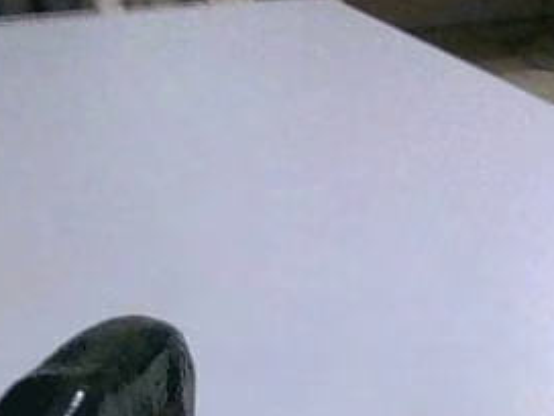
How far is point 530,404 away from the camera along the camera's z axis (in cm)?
35.7

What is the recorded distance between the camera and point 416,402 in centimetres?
36.0

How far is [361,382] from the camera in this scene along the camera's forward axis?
14.71 inches

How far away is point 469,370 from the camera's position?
0.381m

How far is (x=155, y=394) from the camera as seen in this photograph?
0.091m

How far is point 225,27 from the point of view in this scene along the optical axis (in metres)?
0.948

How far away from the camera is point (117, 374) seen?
0.266 feet
